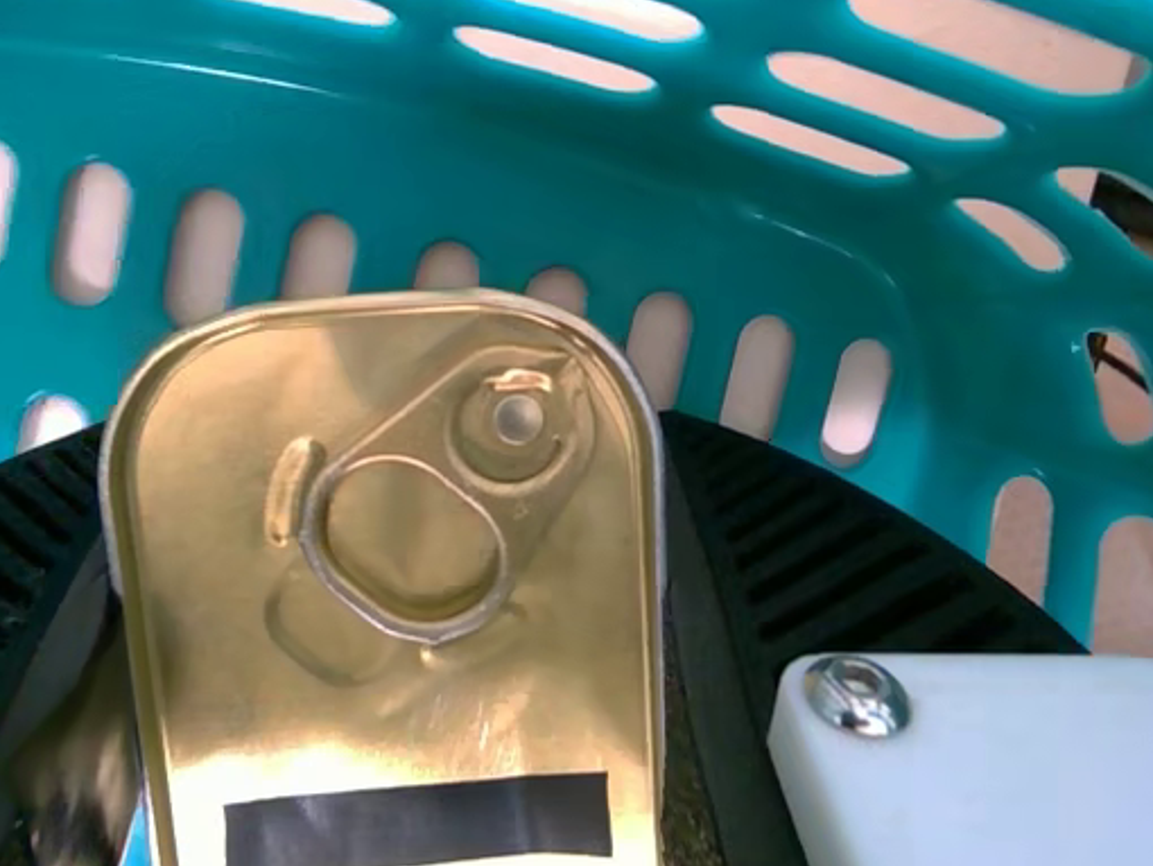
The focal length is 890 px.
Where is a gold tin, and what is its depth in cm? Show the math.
Location: (380, 505)
Opposite edges: (126, 603), (657, 600)
Size in pixels = √((657 − 126)² + (603 − 600)²) = 531 px
Real size ≈ 5.8 cm
Distance = focal length × real size ÷ size in pixels = 890 × 5.8 ÷ 531 = 9.7 cm
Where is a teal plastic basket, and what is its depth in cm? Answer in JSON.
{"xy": [84, 64], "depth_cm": 13.3}
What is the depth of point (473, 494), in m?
0.097
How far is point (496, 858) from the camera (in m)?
0.097
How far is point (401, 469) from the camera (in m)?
0.096
